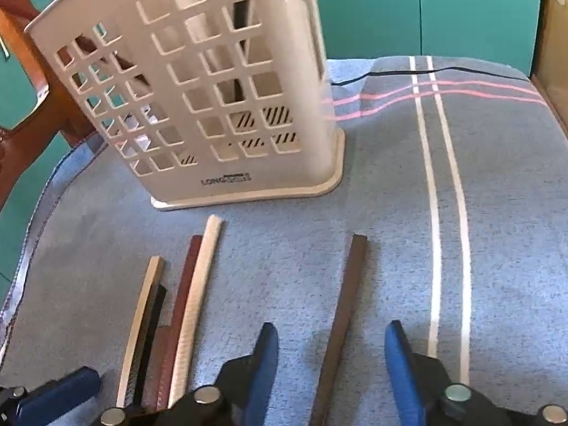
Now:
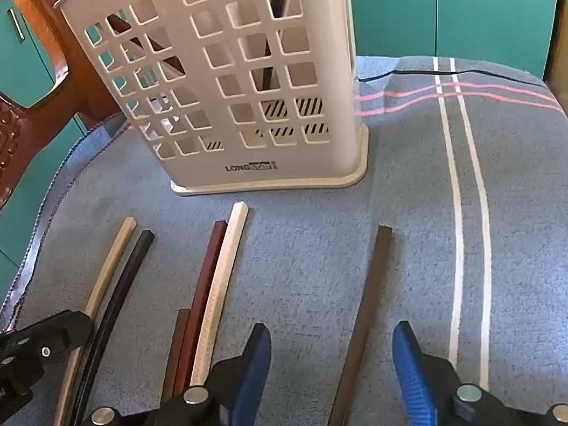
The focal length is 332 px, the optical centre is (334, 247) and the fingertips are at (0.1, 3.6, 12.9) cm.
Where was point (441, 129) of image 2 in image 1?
[417, 130]
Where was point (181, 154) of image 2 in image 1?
[157, 170]
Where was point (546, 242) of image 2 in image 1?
[528, 242]
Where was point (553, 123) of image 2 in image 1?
[536, 117]
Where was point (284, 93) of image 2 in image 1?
[250, 104]
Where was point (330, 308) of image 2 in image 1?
[305, 320]
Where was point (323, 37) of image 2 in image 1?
[284, 45]
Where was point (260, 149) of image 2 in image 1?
[233, 162]
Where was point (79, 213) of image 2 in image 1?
[65, 230]
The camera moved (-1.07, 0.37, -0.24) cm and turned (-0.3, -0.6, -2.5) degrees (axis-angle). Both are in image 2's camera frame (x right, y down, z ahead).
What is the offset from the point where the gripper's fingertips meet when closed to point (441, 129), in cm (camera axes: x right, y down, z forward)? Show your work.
In image 1: (417, 130)
Lens distortion: too large to triangulate
Depth: about 18.9 cm
Right of the camera: about 6.6 cm
Down from the camera: about -7.3 cm
Offset = (right, down, depth) - fingertips = (6.6, -7.3, 18.9) - (0.1, 3.6, 12.9) = (6.5, -10.9, 6.0) cm
If I closed now, would that point be between the fingertips? no
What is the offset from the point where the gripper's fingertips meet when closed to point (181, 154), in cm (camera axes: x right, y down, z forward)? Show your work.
In image 1: (157, 170)
Lens distortion: too large to triangulate
Depth: about 18.3 cm
Right of the camera: about -9.5 cm
Down from the camera: about -5.8 cm
Offset = (right, down, depth) - fingertips = (-9.5, -5.8, 18.3) - (0.1, 3.6, 12.9) = (-9.6, -9.4, 5.4) cm
If I closed now, would that point be between the fingertips? no
